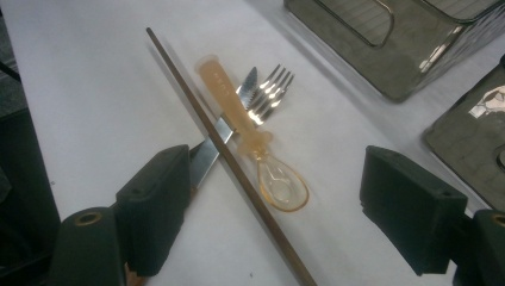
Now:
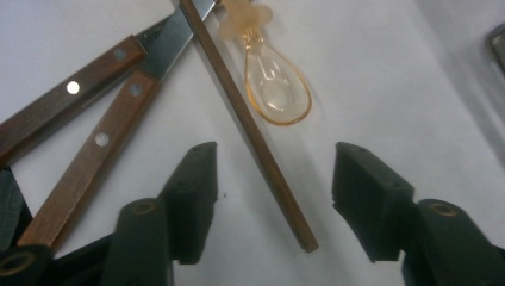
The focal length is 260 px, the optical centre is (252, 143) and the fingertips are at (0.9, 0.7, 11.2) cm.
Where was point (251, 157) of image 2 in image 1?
[269, 240]
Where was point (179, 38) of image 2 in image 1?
[209, 157]
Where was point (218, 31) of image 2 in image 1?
[236, 150]
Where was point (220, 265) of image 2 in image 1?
out of view
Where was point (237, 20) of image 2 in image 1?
[249, 142]
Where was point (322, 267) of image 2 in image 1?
out of view
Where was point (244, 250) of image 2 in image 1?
out of view
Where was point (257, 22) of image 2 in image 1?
[263, 141]
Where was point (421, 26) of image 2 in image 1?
[375, 133]
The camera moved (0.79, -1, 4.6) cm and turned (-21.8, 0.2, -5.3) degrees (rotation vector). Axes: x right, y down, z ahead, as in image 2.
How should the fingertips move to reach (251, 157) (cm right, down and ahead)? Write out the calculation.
In image 1: (269, 240)
Lens distortion: small
Without the rotation = (269, 240) rotated by (21.8, -0.2, 5.3) degrees = (263, 138)
Disparity in y = 138 − 157 = -19 px
Pixels from centre = 138 − 143 = -5 px
Depth = (focal length × move down − pixels from centre × move ahead) / disparity = (260 × (-1) − (-5) × 4.6) / (-19) = (-260 − (-23)) / (-19) = -237 / (-19) = 12.5 cm
Right of the camera = (x − centre x) × depth / focal length = (251 − 252) × 12.5 / 260 = 0.0 cm
Down from the camera = (y − centre y) × depth / focal length = (157 − 143) × 12.5 / 260 = 0.7 cm
From the fingertips = (right, down, depth) − fingertips = (0.0, 0.7, 12.5) − (0.9, 0.7, 11.2) = (-0.9, 0.0, 1.3) cm
Would closing now pinch that exact spot? maybe
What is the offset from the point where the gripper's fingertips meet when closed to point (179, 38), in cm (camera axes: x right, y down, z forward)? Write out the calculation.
In image 1: (209, 157)
Lens distortion: small
Without the rotation = (209, 157) rotated by (21.8, -0.2, 5.3) degrees = (209, 51)
Disparity in x = 209 − 179 = 30 px
Pixels from centre = 209 − 252 = -43 px
Depth = (focal length × move right − pixels from centre × move ahead) / disparity = (260 × 0.79 − (-43) × 4.6) / 30 = (205.4 − (-197.8)) / 30 = 403.2 / 30 = 13.4 cm
Right of the camera = (x − centre x) × depth / focal length = (179 − 252) × 13.4 / 260 = -3.8 cm
Down from the camera = (y − centre y) × depth / focal length = (38 − 143) × 13.4 / 260 = -5.4 cm
From the fingertips = (right, down, depth) − fingertips = (-3.8, -5.4, 13.4) − (0.9, 0.7, 11.2) = (-4.7, -6.1, 2.2) cm
Would closing now pinch that exact spot? no
